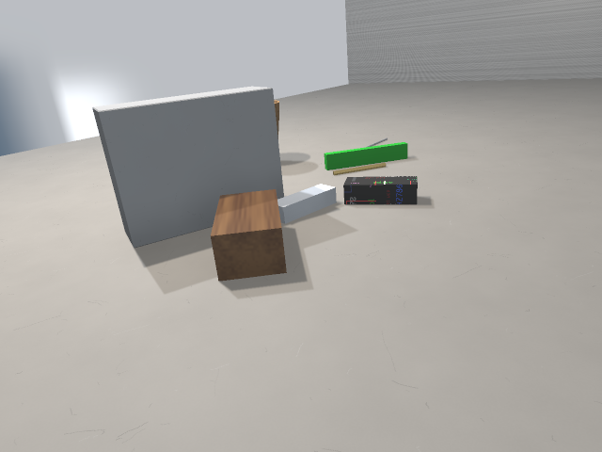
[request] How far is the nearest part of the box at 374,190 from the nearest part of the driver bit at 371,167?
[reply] 8 cm.
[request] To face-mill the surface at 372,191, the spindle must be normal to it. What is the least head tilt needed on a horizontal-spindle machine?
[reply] 0°.
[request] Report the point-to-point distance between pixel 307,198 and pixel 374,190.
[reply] 7 cm.
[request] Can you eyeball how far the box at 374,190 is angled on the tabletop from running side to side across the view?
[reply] 13°.
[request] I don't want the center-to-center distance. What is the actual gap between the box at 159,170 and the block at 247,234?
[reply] 2 cm.
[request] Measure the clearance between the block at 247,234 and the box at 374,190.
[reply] 8 cm.
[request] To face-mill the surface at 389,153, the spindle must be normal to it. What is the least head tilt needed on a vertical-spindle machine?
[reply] 90°.
